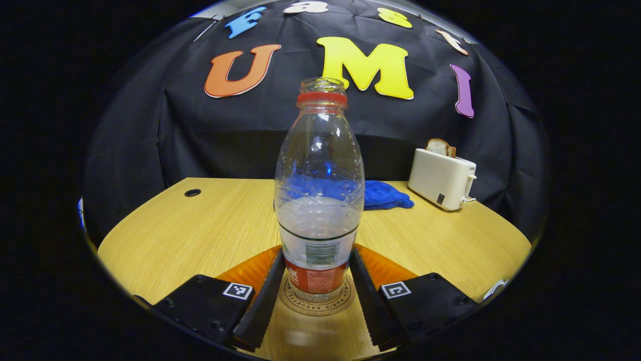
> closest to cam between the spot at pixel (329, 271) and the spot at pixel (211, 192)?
the spot at pixel (329, 271)
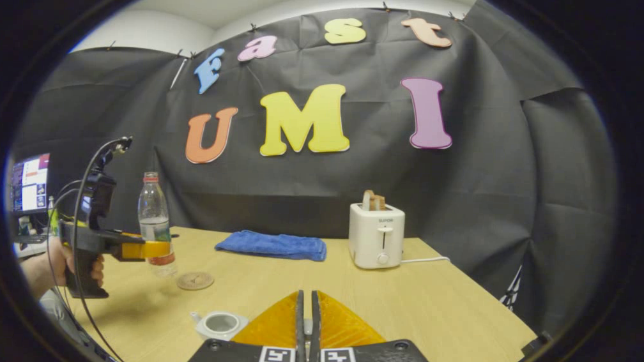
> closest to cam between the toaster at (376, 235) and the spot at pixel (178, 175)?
the toaster at (376, 235)
